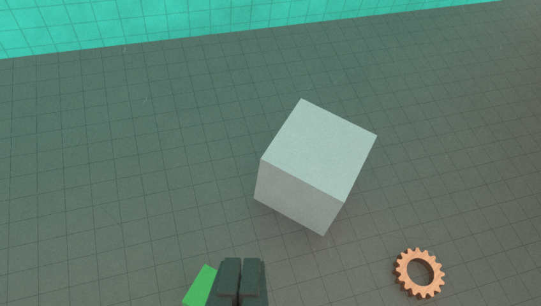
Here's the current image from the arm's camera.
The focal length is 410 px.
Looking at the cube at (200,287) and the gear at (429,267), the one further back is the gear.
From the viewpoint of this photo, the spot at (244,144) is 0.293 m away.
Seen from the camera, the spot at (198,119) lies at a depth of 0.300 m.
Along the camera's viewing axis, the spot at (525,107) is 0.344 m out.
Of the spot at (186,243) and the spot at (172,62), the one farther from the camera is the spot at (172,62).
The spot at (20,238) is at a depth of 0.241 m.
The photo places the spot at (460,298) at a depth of 0.252 m.
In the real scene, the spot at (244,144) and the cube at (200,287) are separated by 0.111 m, point to point.
